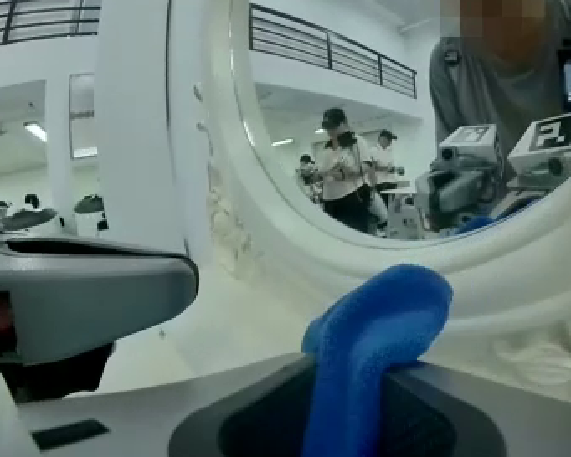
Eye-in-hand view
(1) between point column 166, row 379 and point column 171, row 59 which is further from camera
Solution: point column 171, row 59
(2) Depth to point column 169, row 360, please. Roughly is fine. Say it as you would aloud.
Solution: thirteen inches
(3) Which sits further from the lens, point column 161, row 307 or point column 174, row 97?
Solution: point column 174, row 97
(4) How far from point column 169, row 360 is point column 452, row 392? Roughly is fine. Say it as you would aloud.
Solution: fifteen inches
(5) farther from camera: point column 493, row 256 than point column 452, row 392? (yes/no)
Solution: yes
